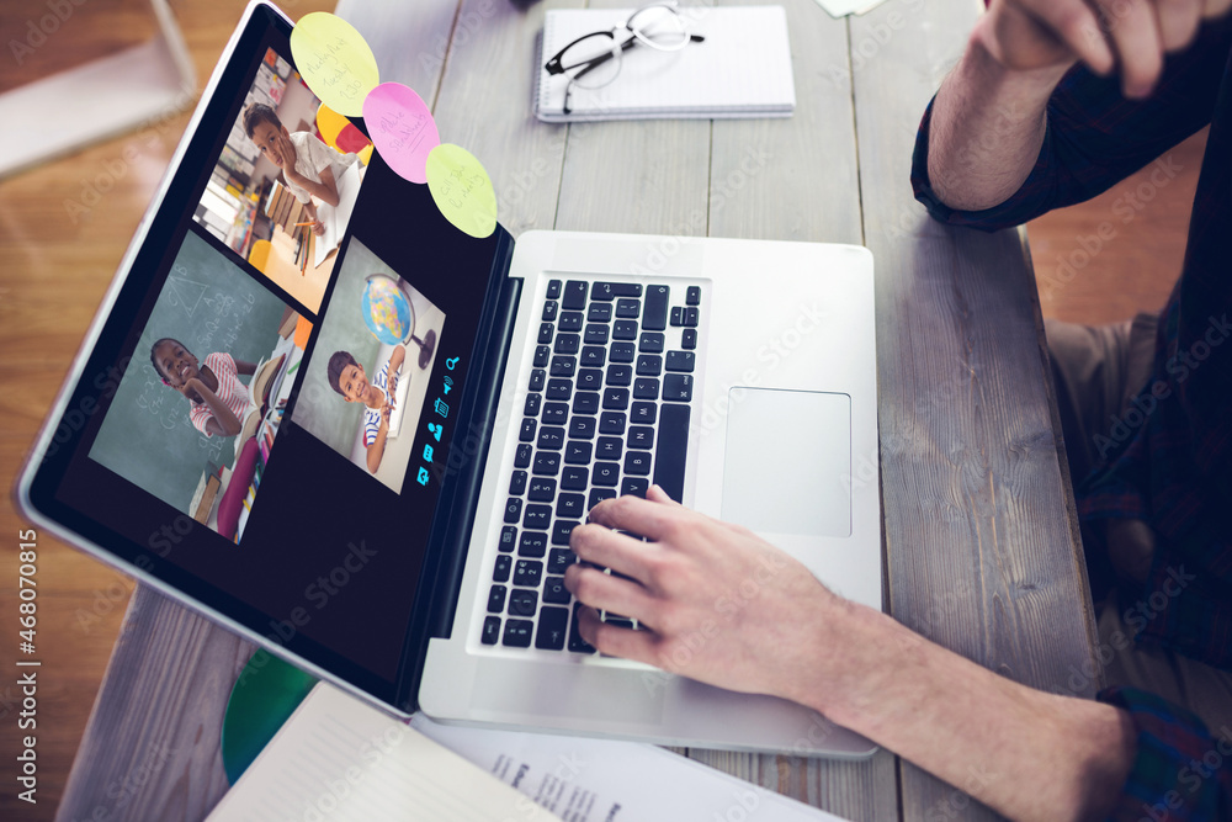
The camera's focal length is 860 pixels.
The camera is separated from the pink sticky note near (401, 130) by 57.8 centimeters.
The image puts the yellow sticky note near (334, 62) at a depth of 53.4 centimeters.
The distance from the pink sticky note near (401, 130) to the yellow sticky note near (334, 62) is 6.0 centimeters.
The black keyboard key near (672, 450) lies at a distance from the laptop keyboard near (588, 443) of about 5.8 centimeters.
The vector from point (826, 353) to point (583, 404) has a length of 17.7 centimeters.
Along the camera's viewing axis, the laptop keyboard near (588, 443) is 59.8 centimeters out.
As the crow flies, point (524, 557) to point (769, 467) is 17.4 centimeters.
